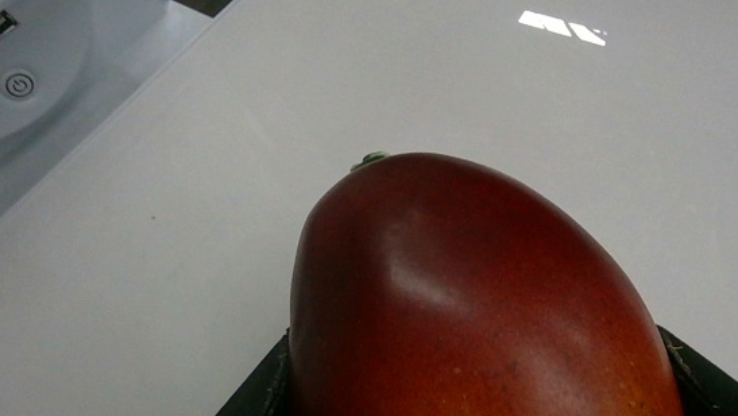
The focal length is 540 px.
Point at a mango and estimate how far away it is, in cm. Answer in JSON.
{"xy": [482, 357], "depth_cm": 6.8}
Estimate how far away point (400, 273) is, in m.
0.075
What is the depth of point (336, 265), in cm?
8.0
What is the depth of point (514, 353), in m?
0.069
